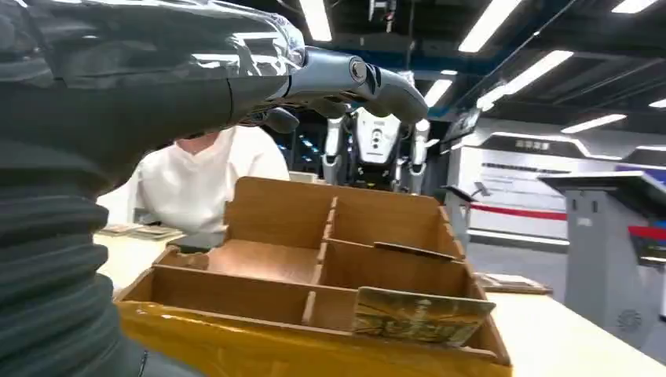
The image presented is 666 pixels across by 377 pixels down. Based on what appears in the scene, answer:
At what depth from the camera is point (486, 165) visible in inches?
238.74

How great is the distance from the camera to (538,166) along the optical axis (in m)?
5.754

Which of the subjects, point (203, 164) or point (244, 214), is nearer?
point (244, 214)

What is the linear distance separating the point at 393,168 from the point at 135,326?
217.9 centimetres

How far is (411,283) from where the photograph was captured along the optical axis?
0.231 m

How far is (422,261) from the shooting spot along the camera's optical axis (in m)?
0.228

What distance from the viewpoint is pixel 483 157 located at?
240.07 inches

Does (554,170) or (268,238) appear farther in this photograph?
(554,170)

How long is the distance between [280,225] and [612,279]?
1.314 meters

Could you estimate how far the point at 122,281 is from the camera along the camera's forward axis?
0.400 metres

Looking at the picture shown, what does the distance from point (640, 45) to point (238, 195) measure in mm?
4096

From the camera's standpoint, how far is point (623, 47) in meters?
3.012

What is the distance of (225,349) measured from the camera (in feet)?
0.542

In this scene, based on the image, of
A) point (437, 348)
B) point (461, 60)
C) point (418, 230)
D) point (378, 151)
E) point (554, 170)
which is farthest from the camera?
point (554, 170)

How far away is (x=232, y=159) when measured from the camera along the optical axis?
3.254ft

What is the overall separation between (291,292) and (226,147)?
0.874 m

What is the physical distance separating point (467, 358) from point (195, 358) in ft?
0.437

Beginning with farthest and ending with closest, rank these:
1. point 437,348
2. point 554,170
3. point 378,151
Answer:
point 554,170 → point 378,151 → point 437,348

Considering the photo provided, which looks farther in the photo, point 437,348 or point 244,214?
point 244,214

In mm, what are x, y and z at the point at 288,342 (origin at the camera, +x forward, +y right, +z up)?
(163, -24, -74)

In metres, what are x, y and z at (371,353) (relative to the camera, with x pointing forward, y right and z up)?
(0.161, 0.016, -0.078)

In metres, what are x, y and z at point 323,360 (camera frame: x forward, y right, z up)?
(0.162, -0.007, -0.083)
